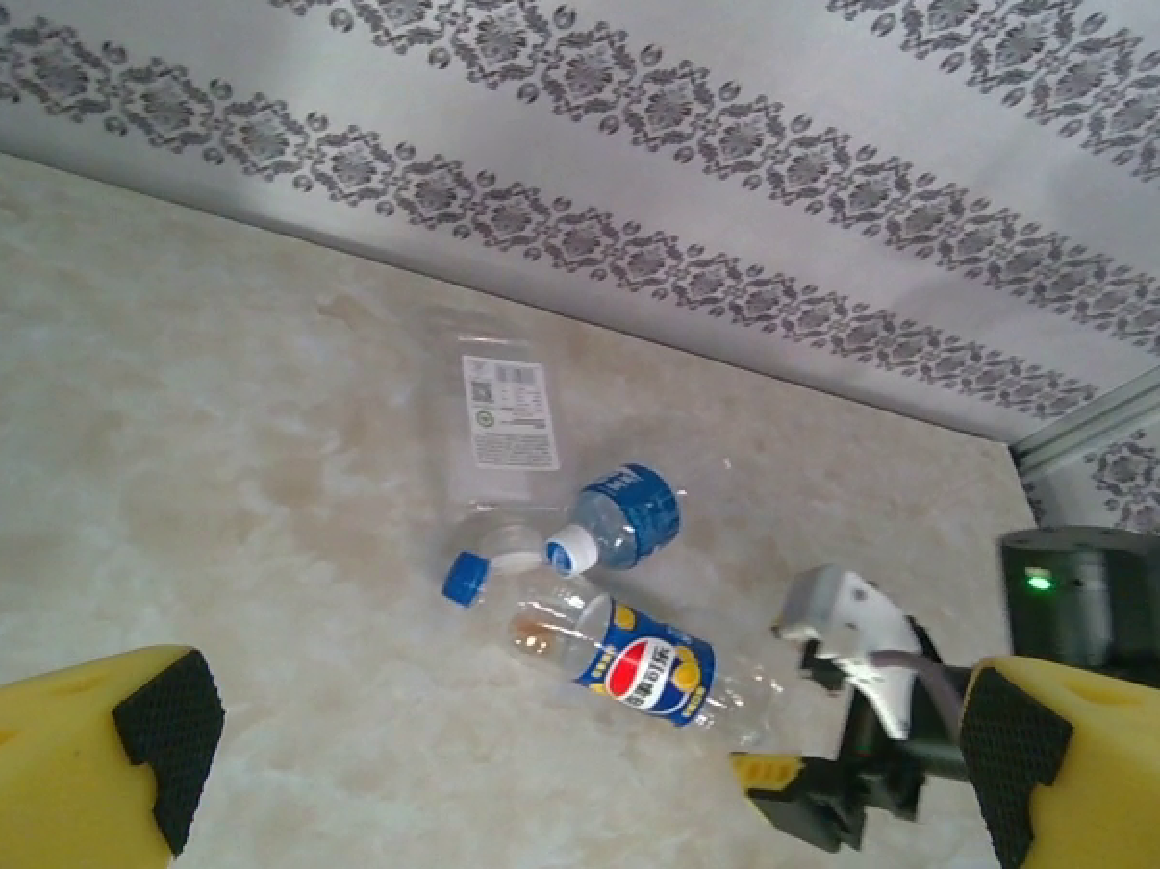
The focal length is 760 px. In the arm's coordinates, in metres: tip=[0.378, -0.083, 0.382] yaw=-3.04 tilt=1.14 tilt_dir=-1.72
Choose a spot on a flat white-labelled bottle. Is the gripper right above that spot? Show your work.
Flat white-labelled bottle: pixel (503, 420)
Spot straight below the gripper: below the image
Error right in the image ~ 0.099 m
Error up in the image ~ 0.264 m
Image right, in the arm's axes = (cos(yaw), sin(yaw)) = (cos(-3.04), sin(-3.04)) = (-0.995, -0.101)
Image up, in the arm's axes = (-sin(yaw), cos(yaw)) = (0.101, -0.995)
Move = error right * image right + error up * image up = 0.099 * (-0.995, -0.101) + 0.264 * (0.101, -0.995) = (-0.072, -0.273) m
Goal = tip + move = (0.378, -0.083) + (-0.072, -0.273) = (0.306, -0.356) m
Length of the move = sqrt((-0.072)**2 + (-0.273)**2) = 0.282 m
Lined up (within 0.02 m)? 0.282 >= 0.02, so no
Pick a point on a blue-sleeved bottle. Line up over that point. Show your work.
Blue-sleeved bottle: pixel (624, 508)
Spot straight below the gripper: below the image
Error right in the image ~ 0.184 m
Error up in the image ~ 0.214 m
Image right, in the arm's axes = (cos(yaw), sin(yaw)) = (cos(-3.04), sin(-3.04)) = (-0.995, -0.101)
Image up, in the arm's axes = (-sin(yaw), cos(yaw)) = (0.101, -0.995)
Move = error right * image right + error up * image up = 0.184 * (-0.995, -0.101) + 0.214 * (0.101, -0.995) = (-0.161, -0.232) m
Goal = tip + move = (0.378, -0.083) + (-0.161, -0.232) = (0.217, -0.315) m
Length of the move = sqrt((-0.161)**2 + (-0.232)**2) = 0.282 m
Already lined up (within 0.02 m)? 0.282 >= 0.02, so no
